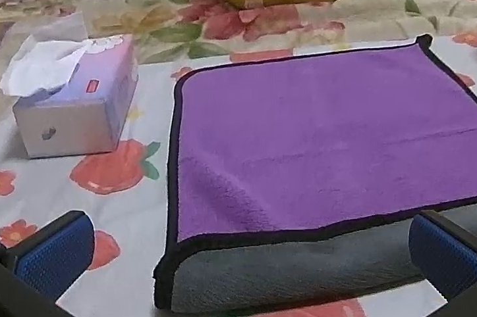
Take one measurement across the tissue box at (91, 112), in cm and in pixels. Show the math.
Real size ≈ 7.4 cm
Edges: (69, 79), (115, 147)
Apparent size = √((115 − 69)² + (147 − 79)²) = 82 px
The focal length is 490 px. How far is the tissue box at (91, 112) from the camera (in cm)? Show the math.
Depth = focal length × real size ÷ apparent size = 490 × 7.4 ÷ 82 = 44.2 cm
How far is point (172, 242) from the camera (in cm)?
31.7
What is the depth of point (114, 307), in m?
0.273
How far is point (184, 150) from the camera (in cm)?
40.4
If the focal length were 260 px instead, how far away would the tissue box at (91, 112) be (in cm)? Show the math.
Depth = focal length × real size ÷ apparent size = 260 × 7.4 ÷ 82 = 23.5 cm
